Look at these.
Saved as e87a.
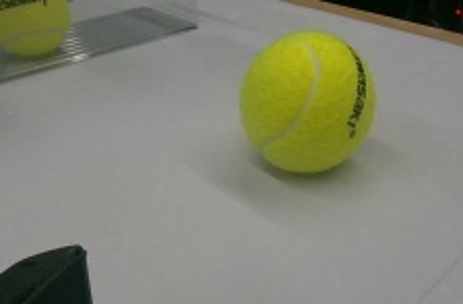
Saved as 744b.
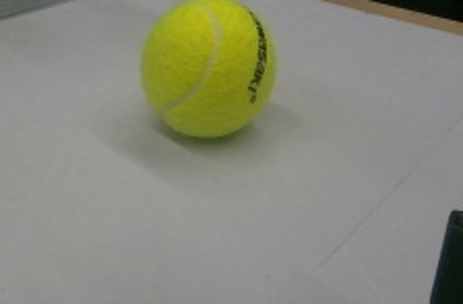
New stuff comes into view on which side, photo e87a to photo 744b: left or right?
right
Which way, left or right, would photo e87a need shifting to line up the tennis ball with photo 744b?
left
